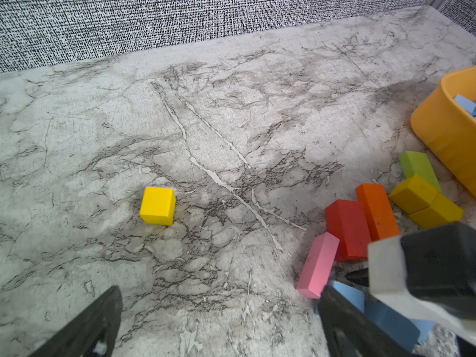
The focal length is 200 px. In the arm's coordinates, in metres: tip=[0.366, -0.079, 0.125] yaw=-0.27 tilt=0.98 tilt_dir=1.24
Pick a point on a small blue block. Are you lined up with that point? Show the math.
Small blue block: pixel (396, 325)
Where the gripper would land if lowered vertically: (206, 297)
Error right in the image ≈ 0.162 m
Error up in the image ≈ -0.022 m
Image right, in the arm's axes = (cos(yaw), sin(yaw)) = (cos(-0.27), sin(-0.27)) = (0.964, -0.267)
Image up, in the arm's axes = (-sin(yaw), cos(yaw)) = (0.267, 0.964)
Move = error right × image right + error up × image up = 0.162 × (0.964, -0.267) + (-0.022) × (0.267, 0.964) = (0.150, -0.064) m
Goal = tip + move = (0.366, -0.079) + (0.150, -0.064) = (0.516, -0.143) m
Length of the move = √(0.150² + (-0.064)²) = 0.163 m
Lined up (within 0.02 m)? 0.163 ≥ 0.02, so no
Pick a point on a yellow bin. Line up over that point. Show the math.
Yellow bin: pixel (449, 130)
Where the gripper would land if lowered vertically: (206, 297)
Error right in the image ≈ 0.318 m
Error up in the image ≈ 0.181 m
Image right, in the arm's axes = (cos(yaw), sin(yaw)) = (cos(-0.27), sin(-0.27)) = (0.964, -0.267)
Image up, in the arm's axes = (-sin(yaw), cos(yaw)) = (0.267, 0.964)
Move = error right × image right + error up × image up = 0.318 × (0.964, -0.267) + 0.181 × (0.267, 0.964) = (0.355, 0.090) m
Goal = tip + move = (0.366, -0.079) + (0.355, 0.090) = (0.721, 0.011) m
Length of the move = √(0.355² + 0.090²) = 0.366 m
Lined up before the move (within 0.02 m)? 0.366 ≥ 0.02, so no
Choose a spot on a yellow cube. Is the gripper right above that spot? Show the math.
Yellow cube: pixel (413, 195)
Where the gripper would land if lowered vertically: (206, 297)
Error right in the image ≈ 0.240 m
Error up in the image ≈ 0.096 m
Image right, in the arm's axes = (cos(yaw), sin(yaw)) = (cos(-0.27), sin(-0.27)) = (0.964, -0.267)
Image up, in the arm's axes = (-sin(yaw), cos(yaw)) = (0.267, 0.964)
Move = error right × image right + error up × image up = 0.240 × (0.964, -0.267) + 0.096 × (0.267, 0.964) = (0.257, 0.028) m
Goal = tip + move = (0.366, -0.079) + (0.257, 0.028) = (0.623, -0.051) m
Length of the move = √(0.257² + 0.028²) = 0.259 m
Lined up (within 0.02 m)? 0.259 ≥ 0.02, so no
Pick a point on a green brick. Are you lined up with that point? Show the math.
Green brick: pixel (416, 164)
Where the gripper would land if lowered vertically: (206, 297)
Error right in the image ≈ 0.278 m
Error up in the image ≈ 0.145 m
Image right, in the arm's axes = (cos(yaw), sin(yaw)) = (cos(-0.27), sin(-0.27)) = (0.964, -0.267)
Image up, in the arm's axes = (-sin(yaw), cos(yaw)) = (0.267, 0.964)
Move = error right × image right + error up × image up = 0.278 × (0.964, -0.267) + 0.145 × (0.267, 0.964) = (0.307, 0.066) m
Goal = tip + move = (0.366, -0.079) + (0.307, 0.066) = (0.673, -0.013) m
Length of the move = √(0.307² + 0.066²) = 0.314 m
Lined up (within 0.02 m)? 0.314 ≥ 0.02, so no
